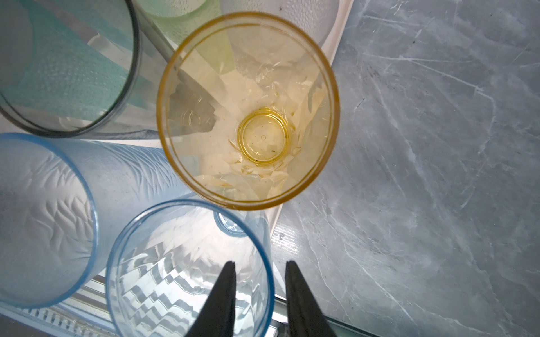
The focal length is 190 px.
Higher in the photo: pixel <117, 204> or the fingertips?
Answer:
pixel <117, 204>
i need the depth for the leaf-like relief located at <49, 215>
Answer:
13.5 centimeters
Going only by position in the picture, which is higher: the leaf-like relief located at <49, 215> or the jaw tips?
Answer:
the leaf-like relief located at <49, 215>
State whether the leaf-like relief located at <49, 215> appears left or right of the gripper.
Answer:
left
